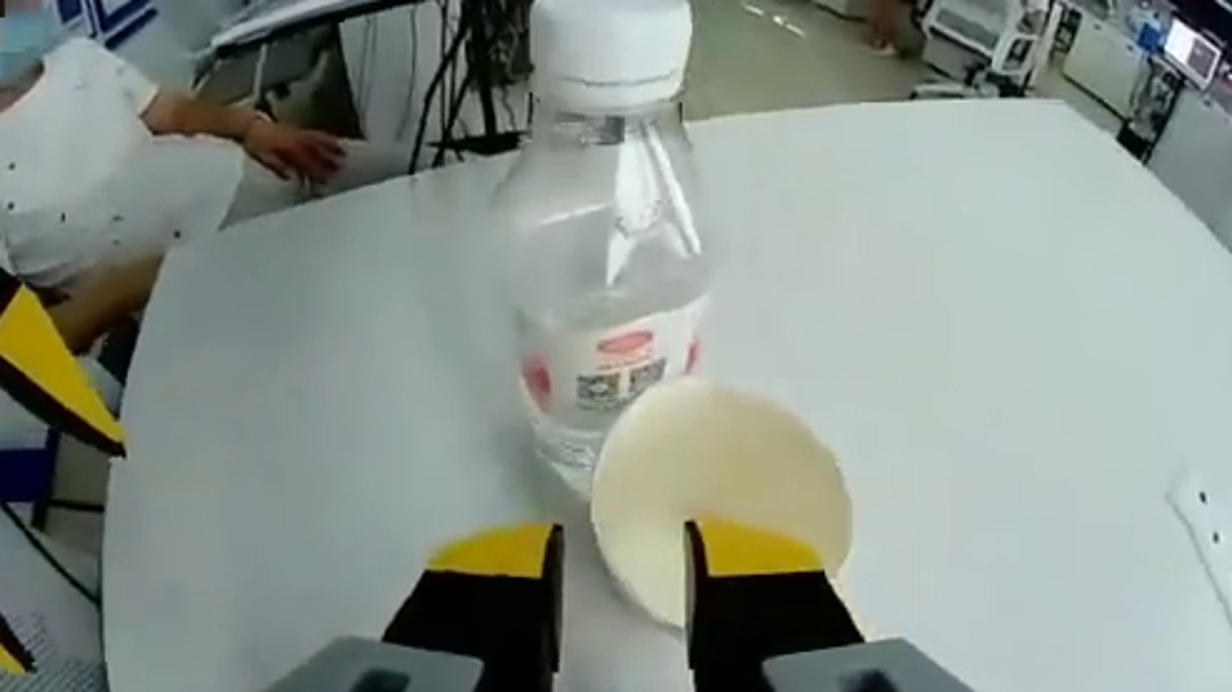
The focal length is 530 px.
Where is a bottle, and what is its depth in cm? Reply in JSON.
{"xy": [598, 203], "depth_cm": 10.7}
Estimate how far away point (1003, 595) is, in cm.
15.0
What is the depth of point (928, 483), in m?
0.195
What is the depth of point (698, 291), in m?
0.126
